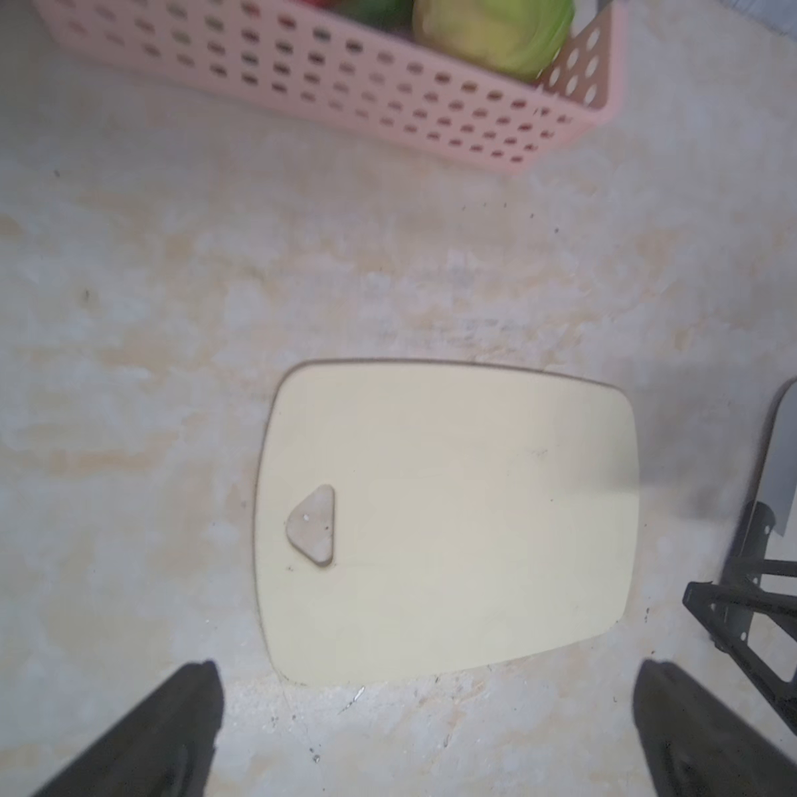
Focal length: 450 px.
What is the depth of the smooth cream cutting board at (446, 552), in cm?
28.5
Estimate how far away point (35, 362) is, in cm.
21.6
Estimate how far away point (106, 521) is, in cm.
22.9
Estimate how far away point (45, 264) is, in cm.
21.6
